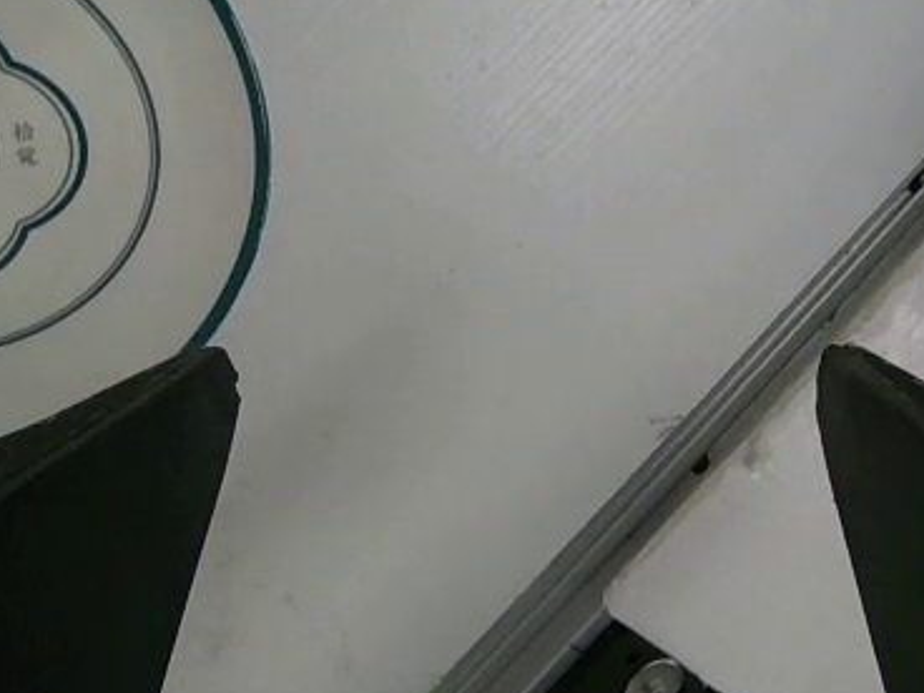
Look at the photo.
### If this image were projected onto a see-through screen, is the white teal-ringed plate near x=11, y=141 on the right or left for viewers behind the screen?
right

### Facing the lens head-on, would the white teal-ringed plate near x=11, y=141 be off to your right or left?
right

